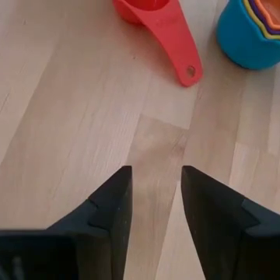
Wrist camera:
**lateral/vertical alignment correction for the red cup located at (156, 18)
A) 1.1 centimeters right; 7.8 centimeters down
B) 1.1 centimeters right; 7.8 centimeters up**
B

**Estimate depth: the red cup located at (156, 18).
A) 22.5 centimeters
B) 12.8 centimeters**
A

